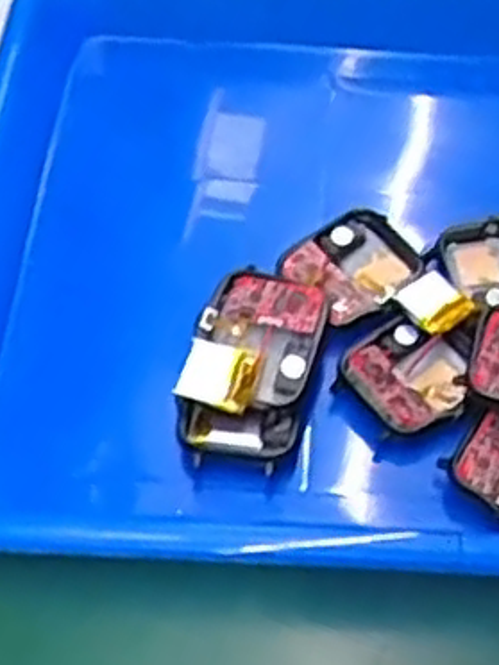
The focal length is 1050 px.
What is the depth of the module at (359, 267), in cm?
35.6
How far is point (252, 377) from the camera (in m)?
0.316
